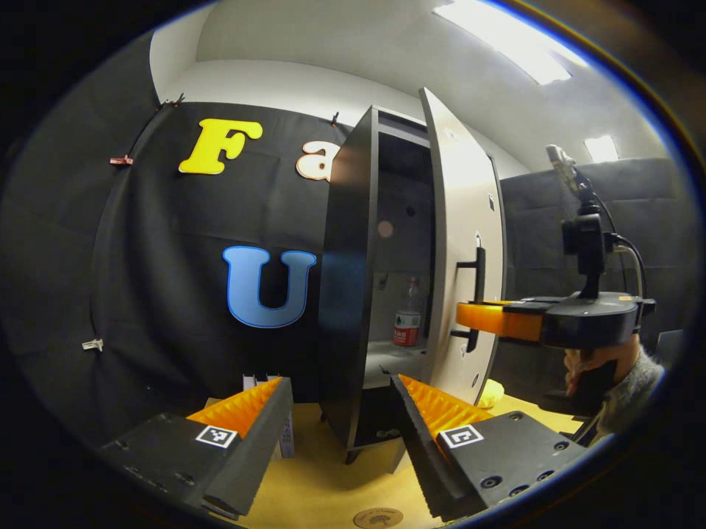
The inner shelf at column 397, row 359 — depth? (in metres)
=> 0.543 m, roughly.
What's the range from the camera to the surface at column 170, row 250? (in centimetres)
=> Close to 60.2 cm.
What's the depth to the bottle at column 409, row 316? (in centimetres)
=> Maybe 56.5 cm.
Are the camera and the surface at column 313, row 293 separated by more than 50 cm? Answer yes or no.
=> yes
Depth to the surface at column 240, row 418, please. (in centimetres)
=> It's about 8.5 cm away.
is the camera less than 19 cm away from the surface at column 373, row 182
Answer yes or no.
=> no
